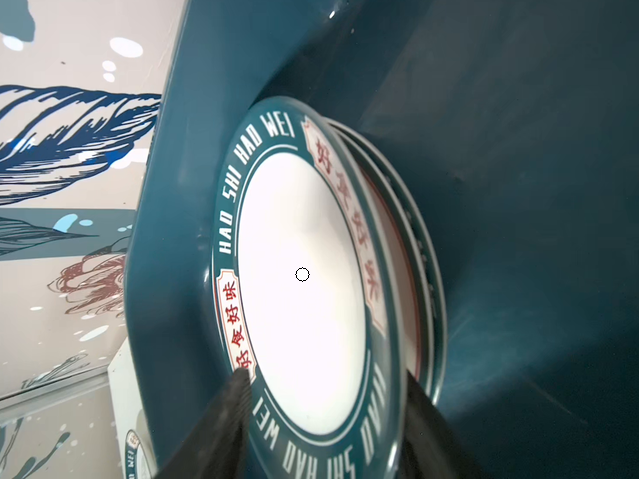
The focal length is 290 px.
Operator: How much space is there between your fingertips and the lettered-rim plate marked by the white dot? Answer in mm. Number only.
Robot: 63
